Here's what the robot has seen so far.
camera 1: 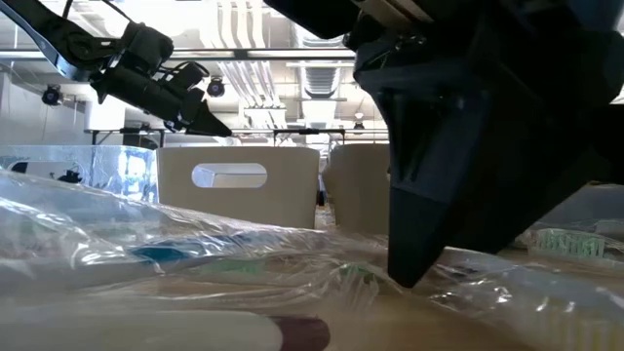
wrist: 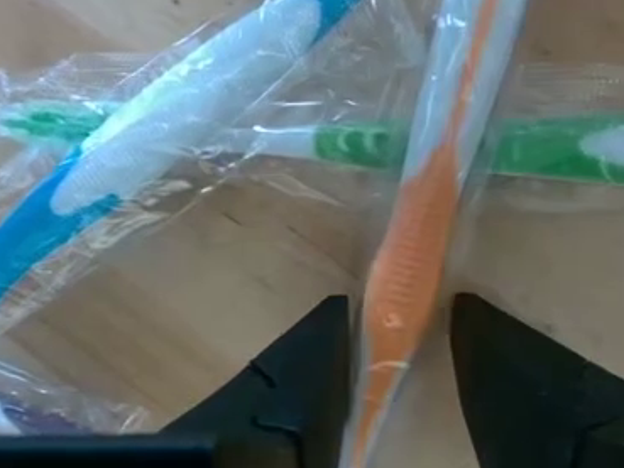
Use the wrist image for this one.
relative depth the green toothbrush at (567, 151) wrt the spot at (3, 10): -1.6in
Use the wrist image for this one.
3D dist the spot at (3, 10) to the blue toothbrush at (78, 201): 2.5in
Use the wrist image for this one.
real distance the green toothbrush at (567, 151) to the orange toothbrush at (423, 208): 1.1in
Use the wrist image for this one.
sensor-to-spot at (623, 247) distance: 3.8in
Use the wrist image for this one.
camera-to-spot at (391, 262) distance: 3.9in
